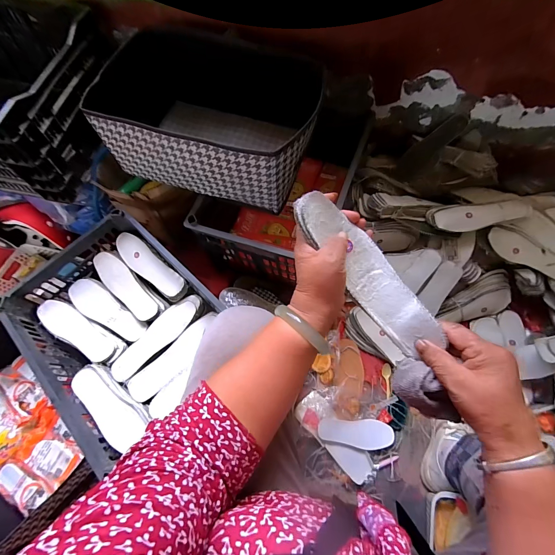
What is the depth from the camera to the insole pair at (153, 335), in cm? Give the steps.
Edges: (115, 379), (198, 296)
Real size across the view ≈ 26.2 cm
Apparent size = √((198 - 115)² + (379 - 296)²) = 117 px
Focal length ≈ 290 px
Depth = focal length × real size / apparent size = 290 × 26.2 / 117 = 64.9 cm
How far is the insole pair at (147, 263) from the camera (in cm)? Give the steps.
Edges: (117, 237), (182, 297)
Real size across the view ≈ 21.7 cm
Apparent size = √((182 - 117)² + (297 - 237)²) = 88 px
Depth = focal length × real size / apparent size = 290 × 21.7 / 88 = 71.5 cm
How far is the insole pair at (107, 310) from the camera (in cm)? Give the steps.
Edges: (74, 282), (137, 340)
Real size across the view ≈ 20.3 cm
Apparent size = √((137 - 74)² + (340 - 282)²) = 86 px
Depth = focal length × real size / apparent size = 290 × 20.3 / 86 = 68.5 cm
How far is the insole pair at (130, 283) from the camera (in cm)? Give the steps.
Edges: (96, 254), (157, 316)
Real size across the view ≈ 20.9 cm
Apparent size = √((157 - 96)² + (316 - 254)²) = 87 px
Depth = focal length × real size / apparent size = 290 × 20.9 / 87 = 69.7 cm
